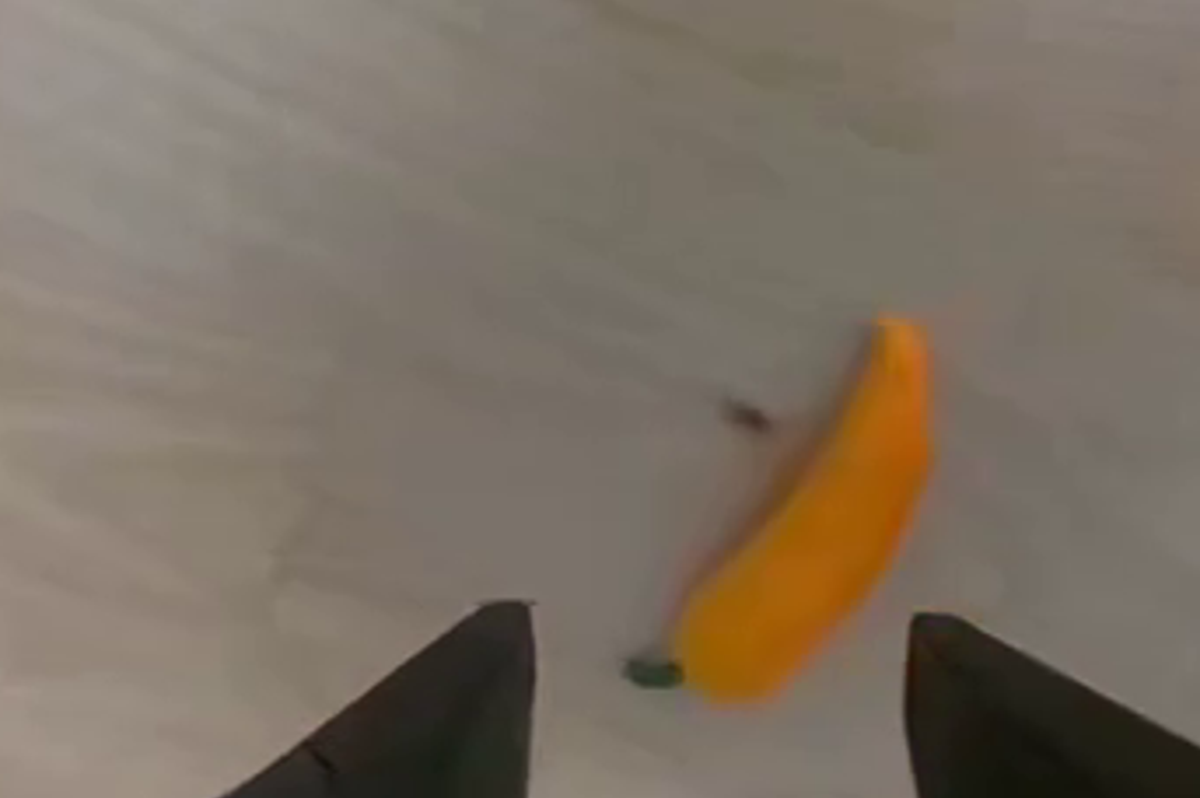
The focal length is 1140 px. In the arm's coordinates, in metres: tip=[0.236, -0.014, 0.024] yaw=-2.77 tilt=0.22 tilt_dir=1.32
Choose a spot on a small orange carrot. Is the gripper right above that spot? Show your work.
Small orange carrot: pixel (813, 554)
Where the gripper would land: (745, 480)
Offset right in the picture ≈ 0.009 m
Offset up in the picture ≈ -0.005 m
Picture right, in the arm's axes = (cos(yaw), sin(yaw)) = (cos(-2.77), sin(-2.77)) = (-0.932, -0.363)
Picture up, in the arm's axes = (-sin(yaw), cos(yaw)) = (0.363, -0.932)
Move = offset right × picture right + offset up × picture up = 0.009 × (-0.932, -0.363) + (-0.005) × (0.363, -0.932) = (-0.010, 0.001) m
Target = tip + move = (0.236, -0.014) + (-0.010, 0.001) = (0.226, -0.013) m
Length of the move = √((-0.010)² + 0.001²) = 0.010 m
Lined up (within 0.02 m)? 0.010 < 0.02, so yes
